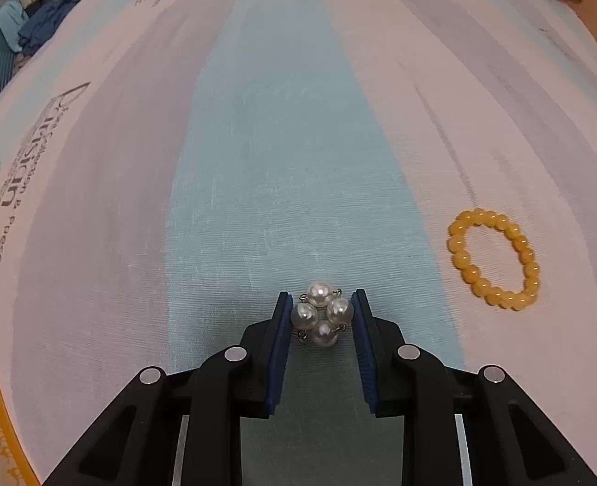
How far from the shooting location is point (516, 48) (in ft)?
0.951

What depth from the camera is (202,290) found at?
14.0 centimetres

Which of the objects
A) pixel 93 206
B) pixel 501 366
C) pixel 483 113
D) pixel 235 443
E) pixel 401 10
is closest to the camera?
pixel 235 443

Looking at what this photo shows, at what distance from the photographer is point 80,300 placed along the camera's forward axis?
13.7 centimetres

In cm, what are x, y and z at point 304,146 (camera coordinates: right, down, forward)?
(0.4, -6.4, 18.0)

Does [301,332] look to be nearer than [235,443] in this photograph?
No

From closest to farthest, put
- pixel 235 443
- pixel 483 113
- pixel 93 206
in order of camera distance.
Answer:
pixel 235 443
pixel 93 206
pixel 483 113

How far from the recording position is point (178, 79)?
23.0cm

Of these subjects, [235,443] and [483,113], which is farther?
[483,113]

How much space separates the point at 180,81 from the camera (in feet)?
0.749

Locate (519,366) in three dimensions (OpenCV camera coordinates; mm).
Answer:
(122, 71, 113)

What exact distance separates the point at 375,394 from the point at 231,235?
0.371 ft

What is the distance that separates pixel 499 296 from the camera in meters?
0.126

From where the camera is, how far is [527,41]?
316 mm

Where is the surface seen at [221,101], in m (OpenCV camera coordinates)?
(-0.065, -0.115, 0.208)

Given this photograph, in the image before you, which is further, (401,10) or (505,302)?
(401,10)

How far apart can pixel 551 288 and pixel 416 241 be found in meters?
0.107

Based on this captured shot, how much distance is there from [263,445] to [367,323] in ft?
0.262

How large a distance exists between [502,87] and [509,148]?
0.123 metres

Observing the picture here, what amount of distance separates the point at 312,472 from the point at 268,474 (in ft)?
0.067

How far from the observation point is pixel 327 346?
0.118m

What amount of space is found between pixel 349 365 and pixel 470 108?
0.774 feet

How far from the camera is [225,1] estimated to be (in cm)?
34.1
